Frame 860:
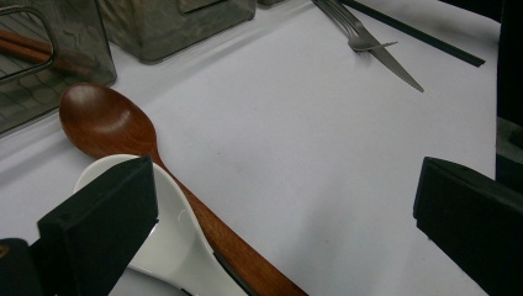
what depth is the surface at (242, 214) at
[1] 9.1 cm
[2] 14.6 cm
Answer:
2
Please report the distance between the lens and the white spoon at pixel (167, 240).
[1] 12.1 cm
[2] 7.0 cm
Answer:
1
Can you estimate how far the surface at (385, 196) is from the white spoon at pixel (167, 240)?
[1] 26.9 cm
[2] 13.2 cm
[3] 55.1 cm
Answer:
2
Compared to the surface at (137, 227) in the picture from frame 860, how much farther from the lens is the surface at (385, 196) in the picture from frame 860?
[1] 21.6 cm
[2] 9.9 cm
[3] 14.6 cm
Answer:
2
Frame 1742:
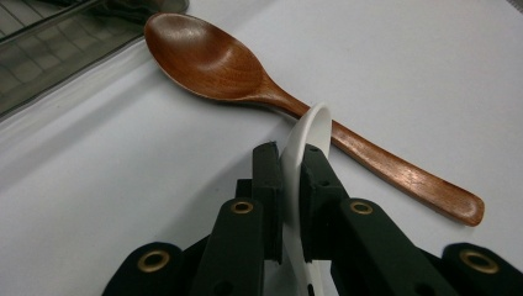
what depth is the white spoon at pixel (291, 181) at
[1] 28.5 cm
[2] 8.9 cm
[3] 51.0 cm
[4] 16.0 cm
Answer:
2
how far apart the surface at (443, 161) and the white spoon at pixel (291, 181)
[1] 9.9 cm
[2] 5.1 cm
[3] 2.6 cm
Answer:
1
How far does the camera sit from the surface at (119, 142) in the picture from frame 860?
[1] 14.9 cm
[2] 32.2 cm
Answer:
1
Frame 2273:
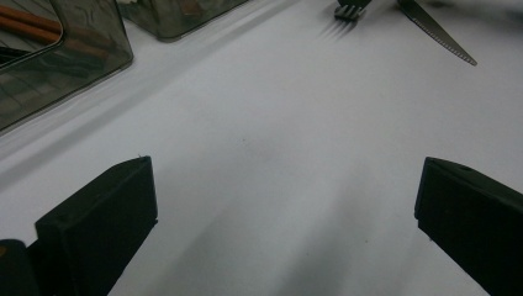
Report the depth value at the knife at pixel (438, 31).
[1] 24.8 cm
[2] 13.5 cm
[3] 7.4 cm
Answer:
1
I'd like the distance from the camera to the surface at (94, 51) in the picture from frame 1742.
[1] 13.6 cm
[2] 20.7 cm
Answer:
1
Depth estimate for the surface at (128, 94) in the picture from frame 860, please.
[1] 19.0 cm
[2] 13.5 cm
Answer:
1
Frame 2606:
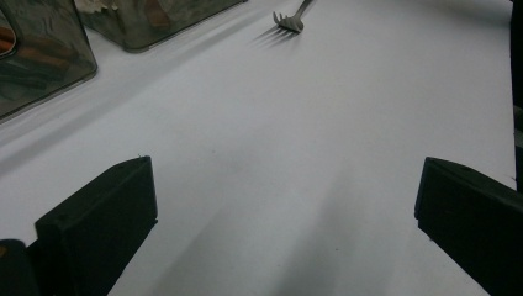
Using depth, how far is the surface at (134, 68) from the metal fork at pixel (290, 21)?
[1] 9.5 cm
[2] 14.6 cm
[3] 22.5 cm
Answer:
2
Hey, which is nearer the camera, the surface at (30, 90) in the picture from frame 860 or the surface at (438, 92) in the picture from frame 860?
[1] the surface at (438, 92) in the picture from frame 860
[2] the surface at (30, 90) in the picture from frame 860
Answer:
2
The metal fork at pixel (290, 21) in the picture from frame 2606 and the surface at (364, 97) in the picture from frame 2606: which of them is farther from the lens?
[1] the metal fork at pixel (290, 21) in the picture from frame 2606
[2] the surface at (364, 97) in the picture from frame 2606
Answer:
1
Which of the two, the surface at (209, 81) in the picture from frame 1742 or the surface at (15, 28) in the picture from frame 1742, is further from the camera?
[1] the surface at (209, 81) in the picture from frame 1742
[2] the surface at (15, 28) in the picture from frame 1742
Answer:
2
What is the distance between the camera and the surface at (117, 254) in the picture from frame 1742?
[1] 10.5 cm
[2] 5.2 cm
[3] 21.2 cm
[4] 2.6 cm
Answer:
1
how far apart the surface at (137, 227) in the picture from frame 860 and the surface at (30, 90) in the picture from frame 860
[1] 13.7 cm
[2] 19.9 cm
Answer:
1
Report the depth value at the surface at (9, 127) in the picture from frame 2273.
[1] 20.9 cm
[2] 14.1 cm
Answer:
2
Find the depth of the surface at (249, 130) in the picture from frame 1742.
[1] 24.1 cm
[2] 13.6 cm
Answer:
2
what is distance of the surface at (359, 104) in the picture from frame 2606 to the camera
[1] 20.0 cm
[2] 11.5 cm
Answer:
1
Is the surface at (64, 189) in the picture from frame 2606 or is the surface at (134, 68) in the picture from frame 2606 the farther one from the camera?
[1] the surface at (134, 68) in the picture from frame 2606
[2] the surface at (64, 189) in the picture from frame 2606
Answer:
1
